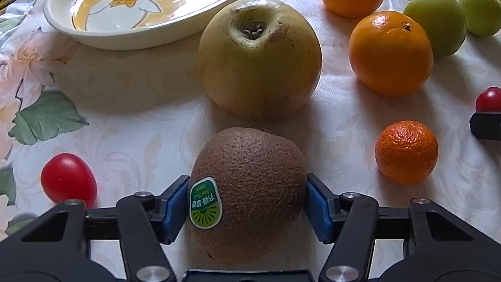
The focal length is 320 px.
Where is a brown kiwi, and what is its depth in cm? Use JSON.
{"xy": [258, 170], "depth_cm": 11.8}
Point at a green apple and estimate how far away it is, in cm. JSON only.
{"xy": [434, 9], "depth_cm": 19.3}
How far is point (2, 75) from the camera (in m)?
0.213
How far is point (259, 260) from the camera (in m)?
0.137
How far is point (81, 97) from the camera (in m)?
0.199
